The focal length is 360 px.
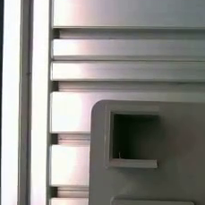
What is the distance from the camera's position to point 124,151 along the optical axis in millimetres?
256

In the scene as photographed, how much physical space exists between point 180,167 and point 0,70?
3.404 feet

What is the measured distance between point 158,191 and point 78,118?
0.266 ft

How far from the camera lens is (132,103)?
26.3 cm

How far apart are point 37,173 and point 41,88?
64 millimetres

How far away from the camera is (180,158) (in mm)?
251

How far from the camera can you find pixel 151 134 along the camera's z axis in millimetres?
256

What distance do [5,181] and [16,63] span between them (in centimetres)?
8.9

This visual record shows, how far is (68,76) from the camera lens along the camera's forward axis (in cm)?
27.7

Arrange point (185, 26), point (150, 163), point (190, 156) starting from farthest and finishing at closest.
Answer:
point (185, 26) > point (190, 156) > point (150, 163)

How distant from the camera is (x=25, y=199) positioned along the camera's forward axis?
0.270 m

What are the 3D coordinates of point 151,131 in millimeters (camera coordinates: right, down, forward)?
(36, 21, 256)

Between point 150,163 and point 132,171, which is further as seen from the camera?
point 132,171

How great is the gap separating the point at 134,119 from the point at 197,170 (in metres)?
0.060

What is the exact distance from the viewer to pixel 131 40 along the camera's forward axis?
10.85 inches

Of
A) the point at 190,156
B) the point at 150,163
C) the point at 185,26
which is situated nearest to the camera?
the point at 150,163

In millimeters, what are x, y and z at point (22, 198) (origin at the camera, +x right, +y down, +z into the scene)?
(-61, 73, 268)

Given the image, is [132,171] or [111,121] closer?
[111,121]

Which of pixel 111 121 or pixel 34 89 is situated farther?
pixel 34 89

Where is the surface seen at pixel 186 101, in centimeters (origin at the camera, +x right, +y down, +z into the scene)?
(6.4, -0.1, 26.4)

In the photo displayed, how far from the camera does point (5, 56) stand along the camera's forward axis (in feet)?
0.931

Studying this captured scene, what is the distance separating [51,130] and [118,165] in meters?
0.076

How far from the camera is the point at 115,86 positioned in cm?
27.4
